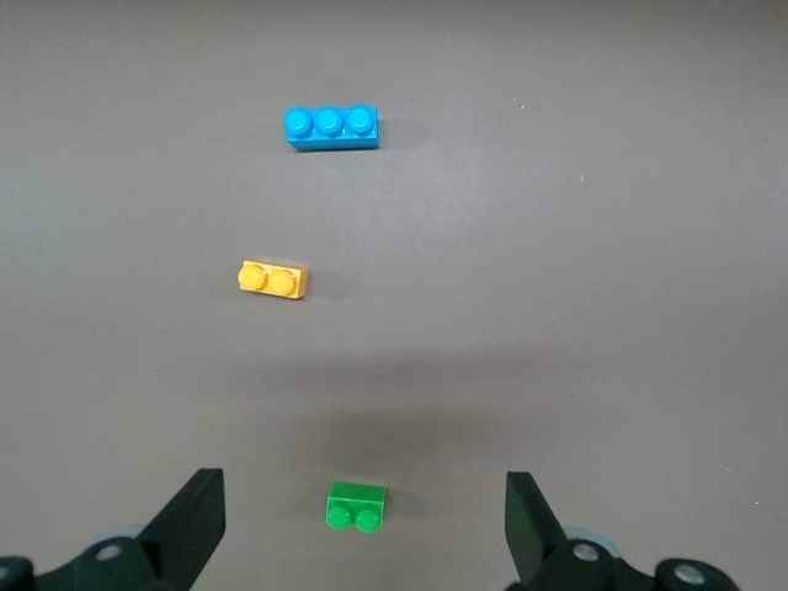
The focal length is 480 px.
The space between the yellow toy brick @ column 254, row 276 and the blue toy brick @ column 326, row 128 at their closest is 4.9 inches.
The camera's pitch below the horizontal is 85°.
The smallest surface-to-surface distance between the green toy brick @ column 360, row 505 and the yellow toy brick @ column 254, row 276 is 8.6 inches.
